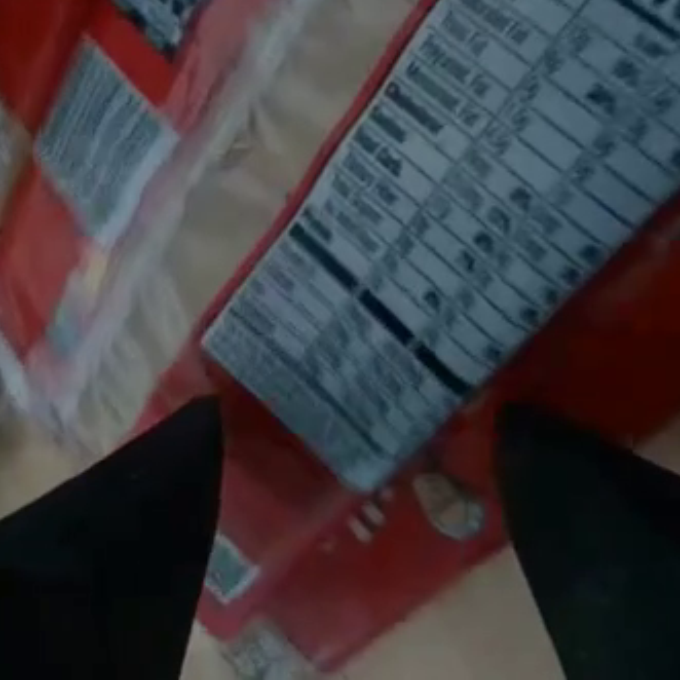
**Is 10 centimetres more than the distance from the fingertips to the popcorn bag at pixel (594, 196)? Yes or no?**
yes

